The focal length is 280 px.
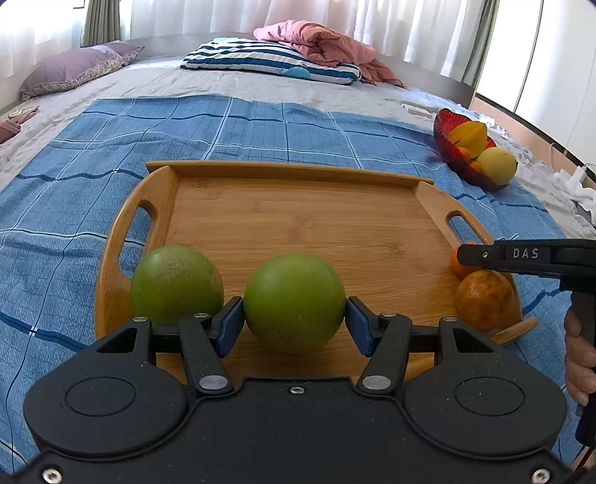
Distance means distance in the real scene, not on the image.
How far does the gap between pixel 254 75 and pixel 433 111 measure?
68.2 centimetres

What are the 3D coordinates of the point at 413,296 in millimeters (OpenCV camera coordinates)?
(100, 53, 220)

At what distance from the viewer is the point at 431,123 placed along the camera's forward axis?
29.80 inches

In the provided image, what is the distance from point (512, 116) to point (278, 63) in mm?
1214

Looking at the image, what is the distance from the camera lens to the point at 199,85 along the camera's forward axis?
0.677 meters

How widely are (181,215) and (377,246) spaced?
188mm

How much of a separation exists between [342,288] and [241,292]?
0.086m

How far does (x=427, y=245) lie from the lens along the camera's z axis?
0.274 meters

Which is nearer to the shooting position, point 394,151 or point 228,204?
point 228,204

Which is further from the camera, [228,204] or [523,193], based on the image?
[523,193]

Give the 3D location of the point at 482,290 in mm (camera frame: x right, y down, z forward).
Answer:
(145, 44, 179)

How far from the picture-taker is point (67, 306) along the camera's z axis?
6.03 inches

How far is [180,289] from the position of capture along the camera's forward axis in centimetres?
13.1

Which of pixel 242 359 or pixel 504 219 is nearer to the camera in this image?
pixel 242 359

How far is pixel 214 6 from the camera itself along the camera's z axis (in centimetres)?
106.0

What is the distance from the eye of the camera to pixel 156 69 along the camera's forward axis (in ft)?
2.897

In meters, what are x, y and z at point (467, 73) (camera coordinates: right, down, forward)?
(1.132, -1.066, 1.354)

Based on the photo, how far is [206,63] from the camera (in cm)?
86.7

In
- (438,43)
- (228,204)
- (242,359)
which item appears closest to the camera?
(242,359)

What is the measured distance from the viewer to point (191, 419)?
0.151 feet

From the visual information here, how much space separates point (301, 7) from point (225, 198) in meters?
1.476

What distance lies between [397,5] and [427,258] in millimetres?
1665

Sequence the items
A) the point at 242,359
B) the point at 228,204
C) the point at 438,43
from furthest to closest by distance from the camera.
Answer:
the point at 438,43
the point at 228,204
the point at 242,359
